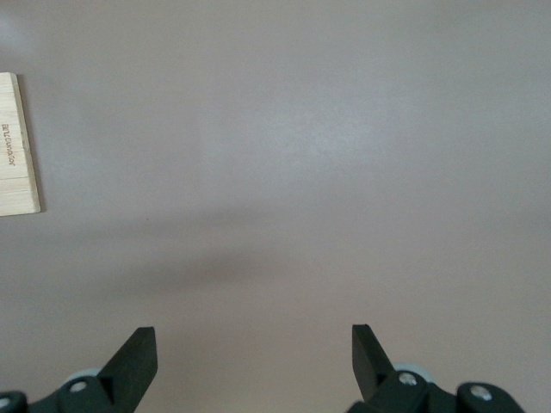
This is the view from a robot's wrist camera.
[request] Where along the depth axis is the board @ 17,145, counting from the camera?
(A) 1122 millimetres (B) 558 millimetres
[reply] (B) 558 millimetres
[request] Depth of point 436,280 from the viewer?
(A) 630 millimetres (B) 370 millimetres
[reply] (A) 630 millimetres
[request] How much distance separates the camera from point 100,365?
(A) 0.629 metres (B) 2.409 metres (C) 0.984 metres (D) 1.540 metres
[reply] (A) 0.629 metres
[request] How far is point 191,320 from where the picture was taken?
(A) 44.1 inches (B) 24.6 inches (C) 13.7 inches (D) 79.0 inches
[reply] (B) 24.6 inches
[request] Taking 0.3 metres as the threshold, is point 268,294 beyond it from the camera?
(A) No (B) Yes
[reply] (B) Yes
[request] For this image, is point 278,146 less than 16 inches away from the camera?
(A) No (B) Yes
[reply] (A) No
